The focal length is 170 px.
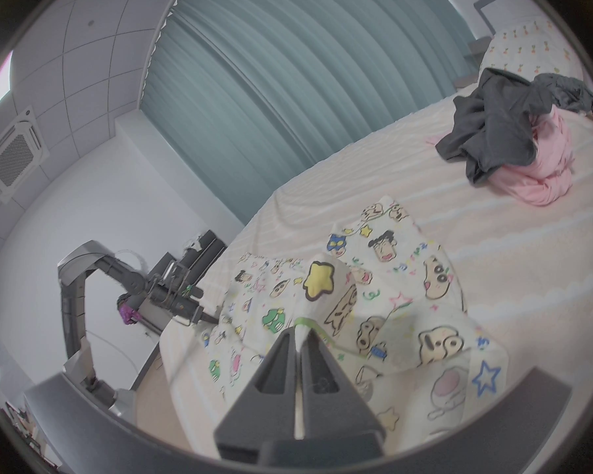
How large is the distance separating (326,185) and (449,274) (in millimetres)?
601

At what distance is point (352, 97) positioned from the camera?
1.046 metres

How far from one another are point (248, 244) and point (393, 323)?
704mm

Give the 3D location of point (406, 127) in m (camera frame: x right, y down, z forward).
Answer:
(0.486, -0.480, 0.591)

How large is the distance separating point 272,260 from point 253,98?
62.59 inches

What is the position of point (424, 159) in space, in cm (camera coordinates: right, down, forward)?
(31.4, -19.1, 33.6)

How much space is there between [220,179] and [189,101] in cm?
107.1

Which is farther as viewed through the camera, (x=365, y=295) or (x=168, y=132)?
(x=168, y=132)

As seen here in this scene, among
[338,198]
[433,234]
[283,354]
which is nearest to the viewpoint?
[283,354]

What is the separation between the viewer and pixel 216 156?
6.193 ft

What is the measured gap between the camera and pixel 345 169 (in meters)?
0.690

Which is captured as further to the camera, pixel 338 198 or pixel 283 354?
pixel 338 198

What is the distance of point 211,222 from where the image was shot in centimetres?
234.1

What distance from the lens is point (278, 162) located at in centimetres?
170.6

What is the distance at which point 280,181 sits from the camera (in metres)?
1.878

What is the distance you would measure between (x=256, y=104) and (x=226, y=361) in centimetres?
180.8

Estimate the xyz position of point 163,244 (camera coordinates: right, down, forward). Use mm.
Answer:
(-1804, 104, 1940)

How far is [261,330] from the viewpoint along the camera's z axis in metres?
0.264

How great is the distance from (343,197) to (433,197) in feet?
0.862

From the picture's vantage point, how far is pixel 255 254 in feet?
1.983

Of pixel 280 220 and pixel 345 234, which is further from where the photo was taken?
pixel 280 220

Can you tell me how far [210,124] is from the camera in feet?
5.170

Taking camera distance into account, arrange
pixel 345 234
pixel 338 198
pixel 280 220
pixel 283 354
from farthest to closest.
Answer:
pixel 280 220
pixel 338 198
pixel 345 234
pixel 283 354
